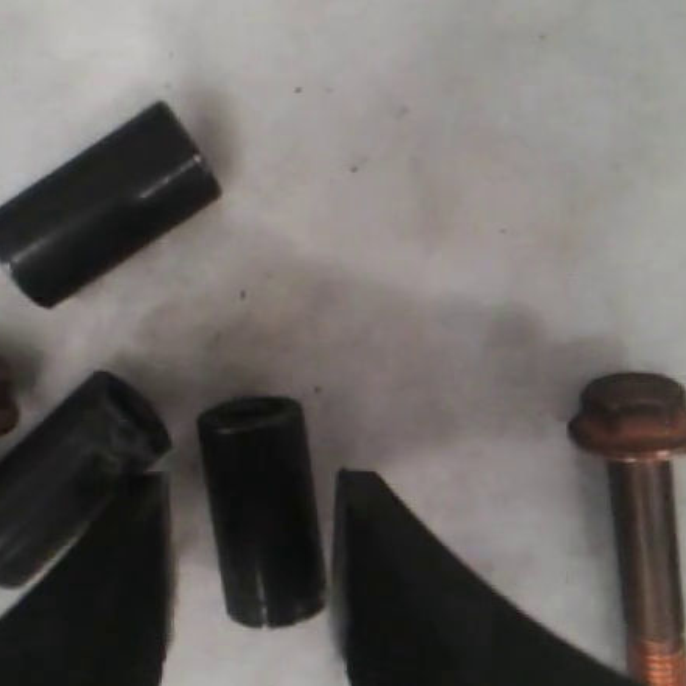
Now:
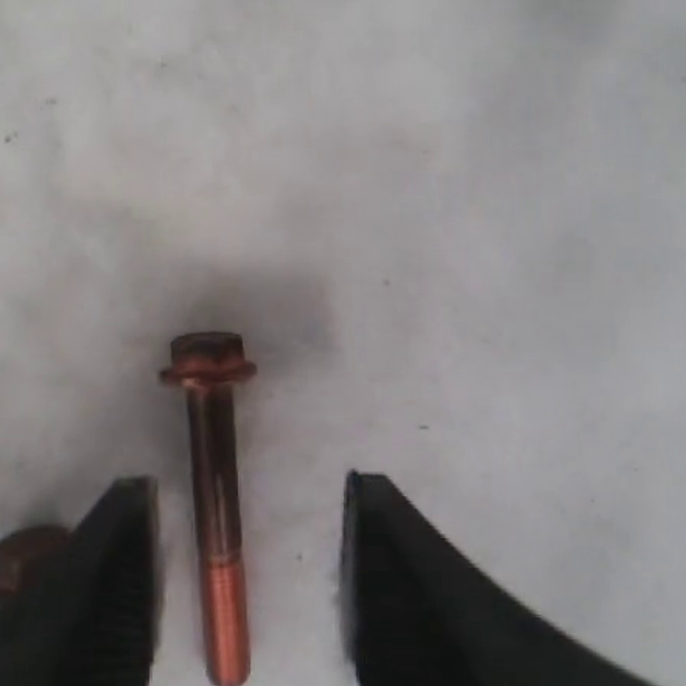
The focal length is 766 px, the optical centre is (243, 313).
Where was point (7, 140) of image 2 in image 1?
[342, 189]
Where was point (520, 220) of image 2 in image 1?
out of view
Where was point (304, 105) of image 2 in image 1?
out of view
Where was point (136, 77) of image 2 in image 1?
[490, 80]
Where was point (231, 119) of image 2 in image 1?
[616, 113]
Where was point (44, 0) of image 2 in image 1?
[372, 3]
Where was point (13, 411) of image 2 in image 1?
hidden
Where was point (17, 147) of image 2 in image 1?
[355, 195]
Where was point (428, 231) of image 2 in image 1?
out of view
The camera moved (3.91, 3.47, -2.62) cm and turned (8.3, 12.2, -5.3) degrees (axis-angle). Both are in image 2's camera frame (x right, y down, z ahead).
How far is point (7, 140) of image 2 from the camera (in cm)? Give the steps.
Same point in image 1: (342, 189)
Lens distortion: small
With the camera's turn undone = (342, 189) rotated by (-8.3, -12.2, 5.3) degrees = (184, 304)
Disparity in x = 184 − 7 = 177 px
Pixels from centre = 184 − 243 = -59 px
Depth = (focal length × move right − pixels from centre × move ahead) / disparity = (766 × 3.91 − (-59) × (-2.62)) / 177 = (2995.06 − 154.58) / 177 = 2840.48 / 177 = 16.0 cm
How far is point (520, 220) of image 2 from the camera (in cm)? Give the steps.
Same point in image 1: out of view, so can't triangulate
Depth ≈ 19.2 cm
